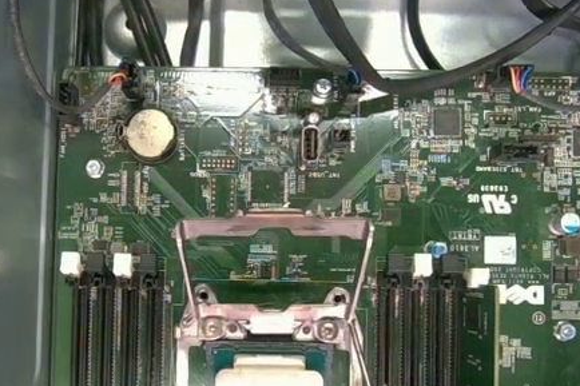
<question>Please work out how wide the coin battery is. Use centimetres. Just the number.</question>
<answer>2.0</answer>
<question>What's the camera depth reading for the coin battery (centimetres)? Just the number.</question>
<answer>21.7</answer>
